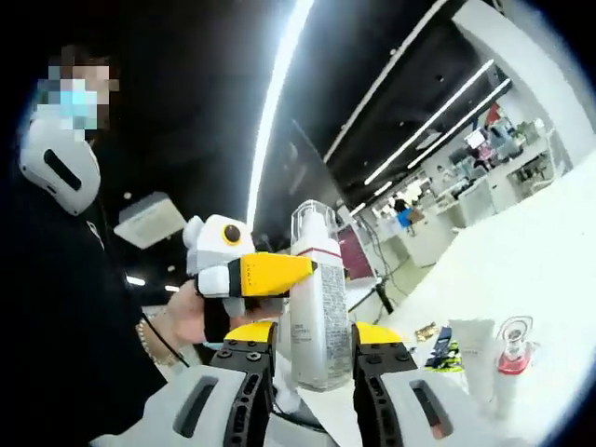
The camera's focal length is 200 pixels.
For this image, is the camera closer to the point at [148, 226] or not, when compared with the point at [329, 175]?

no

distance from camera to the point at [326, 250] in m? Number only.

0.12

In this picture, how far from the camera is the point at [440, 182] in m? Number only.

4.67

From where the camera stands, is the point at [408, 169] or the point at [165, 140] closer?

point at [165, 140]

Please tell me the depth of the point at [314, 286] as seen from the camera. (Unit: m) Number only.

0.10

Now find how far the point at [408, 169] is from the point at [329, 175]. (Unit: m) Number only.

5.95

